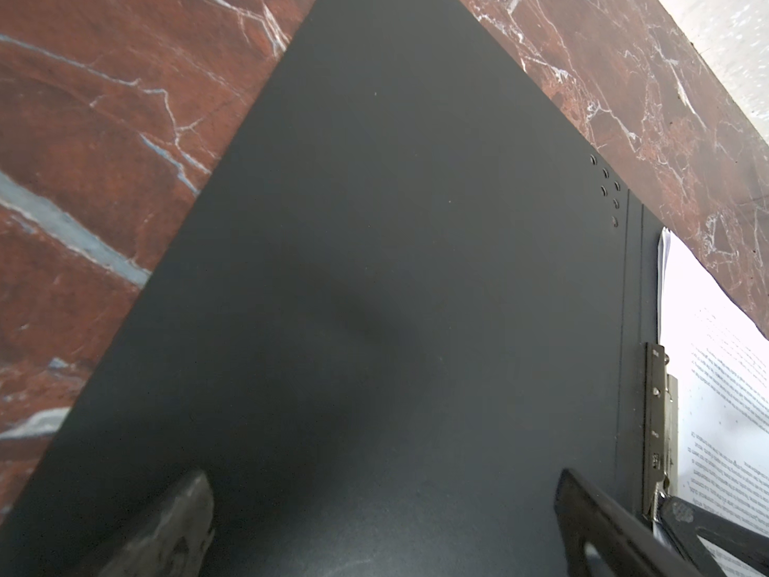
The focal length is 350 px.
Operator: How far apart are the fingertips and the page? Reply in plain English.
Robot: Estimated at 32.6 centimeters.
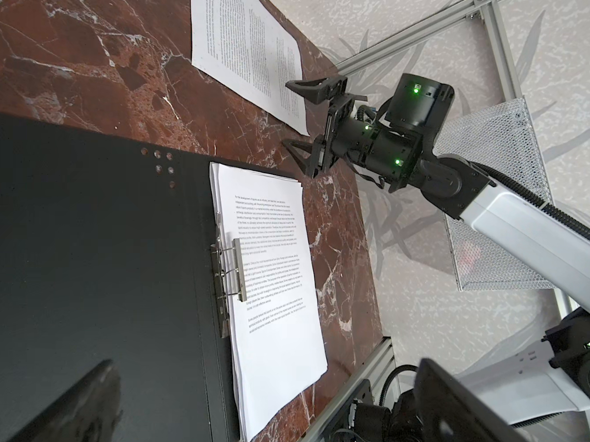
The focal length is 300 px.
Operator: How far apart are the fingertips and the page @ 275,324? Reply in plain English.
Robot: Estimated at 33.6 centimeters.
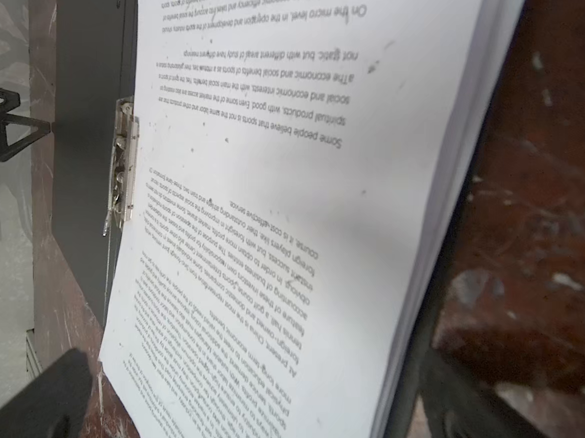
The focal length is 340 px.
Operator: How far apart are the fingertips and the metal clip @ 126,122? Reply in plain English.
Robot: Estimated at 20.4 centimeters.
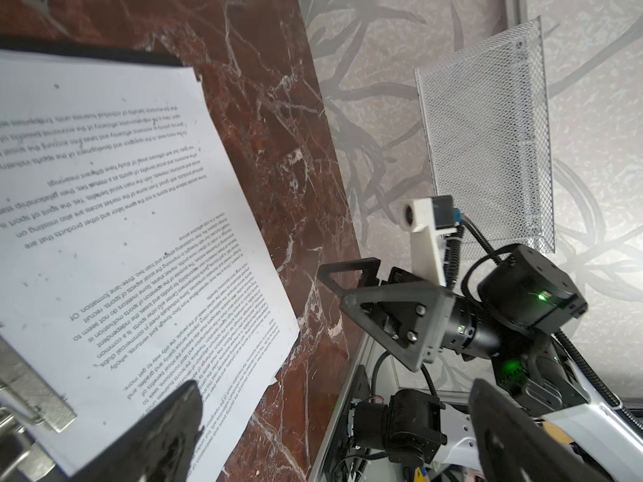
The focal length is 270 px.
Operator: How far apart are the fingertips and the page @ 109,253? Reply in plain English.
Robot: Estimated at 17.9 centimeters.
